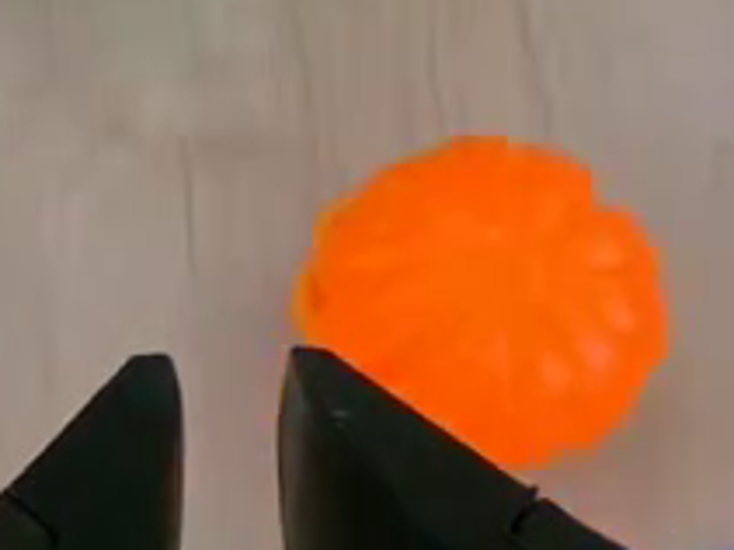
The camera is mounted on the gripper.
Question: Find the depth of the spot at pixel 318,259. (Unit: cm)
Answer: Maybe 18.0 centimeters.

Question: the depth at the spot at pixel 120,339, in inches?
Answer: 7.1 inches.

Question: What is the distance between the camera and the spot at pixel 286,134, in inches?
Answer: It's roughly 8.1 inches from the lens.

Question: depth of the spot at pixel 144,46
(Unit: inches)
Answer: That's 8.3 inches.

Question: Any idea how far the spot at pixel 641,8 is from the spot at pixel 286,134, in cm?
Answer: I get 6.9 centimeters.

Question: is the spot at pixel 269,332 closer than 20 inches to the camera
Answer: yes

